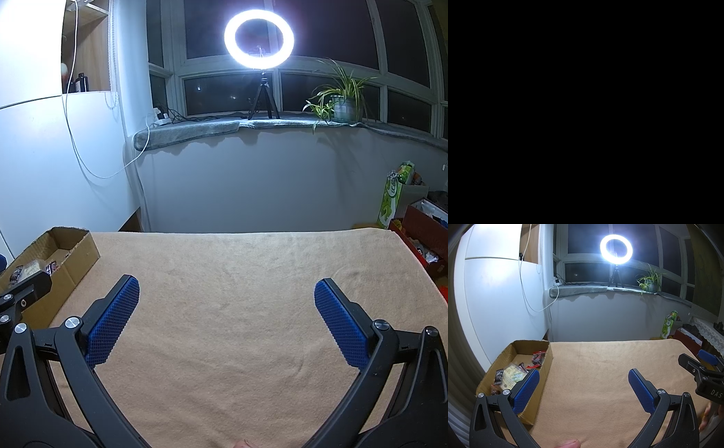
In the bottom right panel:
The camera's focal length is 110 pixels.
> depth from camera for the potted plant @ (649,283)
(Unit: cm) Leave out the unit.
64.0
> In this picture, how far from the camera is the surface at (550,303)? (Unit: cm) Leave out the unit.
74.1
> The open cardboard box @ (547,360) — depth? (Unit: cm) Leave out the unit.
29.2
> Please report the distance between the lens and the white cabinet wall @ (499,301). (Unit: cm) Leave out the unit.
27.3
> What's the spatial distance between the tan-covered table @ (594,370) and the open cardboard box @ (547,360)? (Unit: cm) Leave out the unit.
14.4
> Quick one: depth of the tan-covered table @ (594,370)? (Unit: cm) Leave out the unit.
31.1
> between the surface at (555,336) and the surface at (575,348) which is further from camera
surface at (555,336)
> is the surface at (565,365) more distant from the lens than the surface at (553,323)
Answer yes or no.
no
